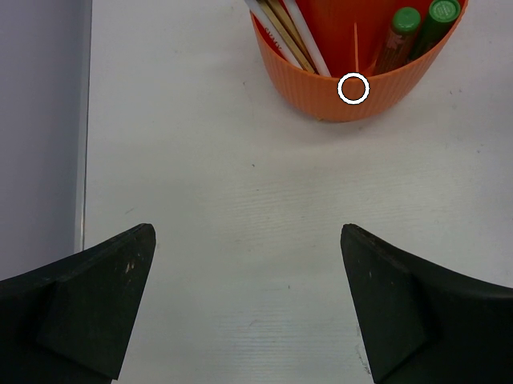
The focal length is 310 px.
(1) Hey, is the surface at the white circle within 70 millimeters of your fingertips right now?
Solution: no
